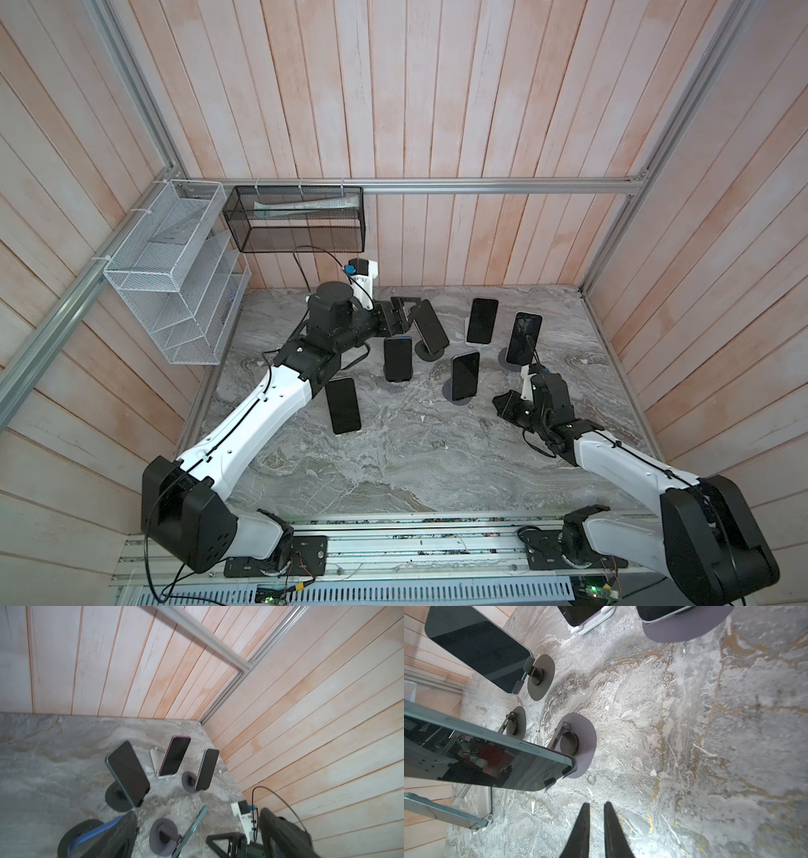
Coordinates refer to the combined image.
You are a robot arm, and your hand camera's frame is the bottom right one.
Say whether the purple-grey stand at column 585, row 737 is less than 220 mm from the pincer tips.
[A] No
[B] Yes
B
